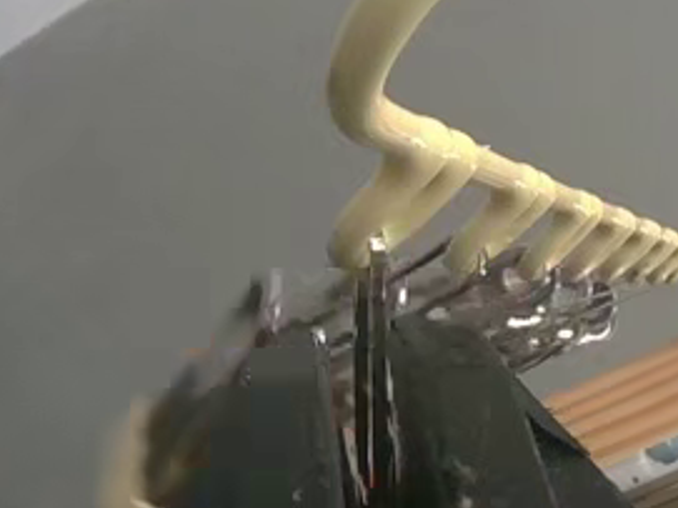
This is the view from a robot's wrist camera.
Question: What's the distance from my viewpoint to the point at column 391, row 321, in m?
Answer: Looks like 0.093 m.

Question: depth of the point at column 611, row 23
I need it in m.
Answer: It's about 0.773 m away.

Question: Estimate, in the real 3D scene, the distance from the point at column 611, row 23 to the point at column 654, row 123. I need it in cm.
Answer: That's roughly 9.0 cm.

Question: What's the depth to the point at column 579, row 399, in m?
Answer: It's roughly 0.513 m from the lens.

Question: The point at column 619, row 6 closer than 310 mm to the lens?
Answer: nope

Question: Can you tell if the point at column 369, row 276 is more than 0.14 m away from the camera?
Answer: nope

